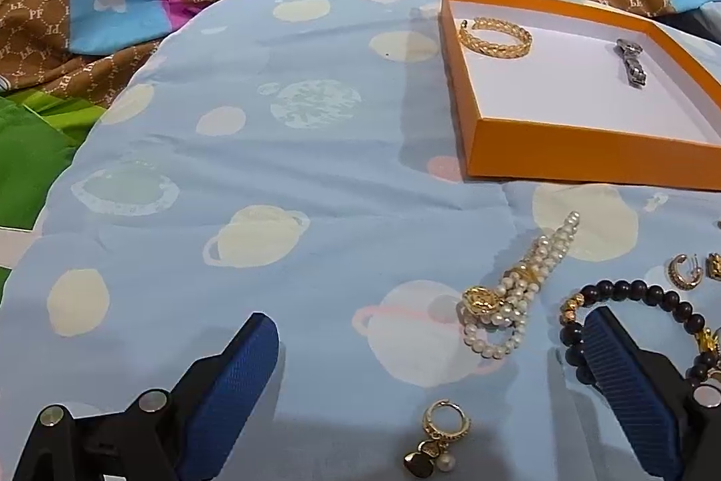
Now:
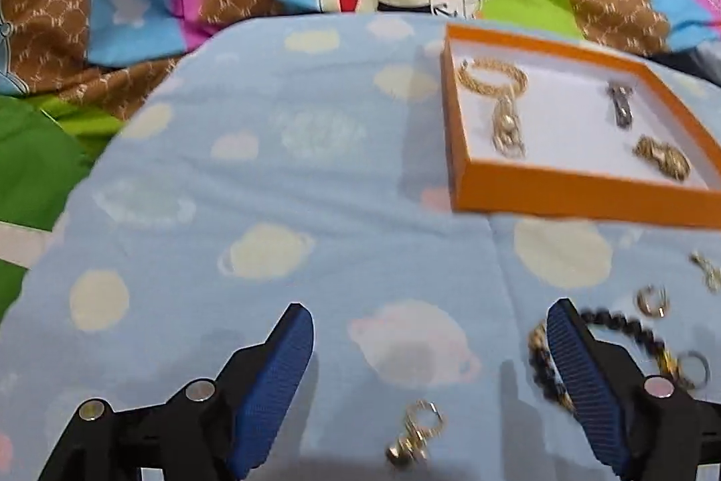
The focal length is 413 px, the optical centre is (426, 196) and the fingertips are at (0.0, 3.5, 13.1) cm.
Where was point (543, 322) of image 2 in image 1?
[571, 299]
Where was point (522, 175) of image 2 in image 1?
[538, 133]
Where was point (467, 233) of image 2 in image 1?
[480, 203]
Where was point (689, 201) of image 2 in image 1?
[712, 161]
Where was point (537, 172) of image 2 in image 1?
[554, 129]
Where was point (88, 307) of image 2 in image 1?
[67, 310]
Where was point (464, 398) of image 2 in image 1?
[488, 394]
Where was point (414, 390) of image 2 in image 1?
[431, 388]
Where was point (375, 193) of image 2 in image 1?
[376, 163]
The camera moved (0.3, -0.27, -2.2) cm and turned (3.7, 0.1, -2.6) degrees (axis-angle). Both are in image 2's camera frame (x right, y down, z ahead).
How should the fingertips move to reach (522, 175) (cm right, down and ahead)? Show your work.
In image 1: (538, 133)
Lens distortion: too large to triangulate
Depth ≈ 19.8 cm
Right of the camera = (x - centre x) * depth / focal length = (522 - 426) * 19.8 / 413 = 4.6 cm
Down from the camera = (y - centre y) * depth / focal length = (175 - 196) * 19.8 / 413 = -1.0 cm
From the fingertips = (right, down, depth) - fingertips = (4.6, -1.0, 19.8) - (0.0, 3.5, 13.1) = (4.6, -4.5, 6.7) cm
Is that point where the fingertips would close? no
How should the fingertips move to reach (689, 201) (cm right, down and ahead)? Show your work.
In image 1: (712, 161)
Lens distortion: too large to triangulate
Depth ≈ 21.0 cm
Right of the camera ≈ 15.7 cm
Down from the camera ≈ 0.3 cm
From the fingertips = (right, down, depth) - fingertips = (15.7, 0.3, 21.0) - (0.0, 3.5, 13.1) = (15.7, -3.2, 7.9) cm
Is that point where the fingertips would close? no
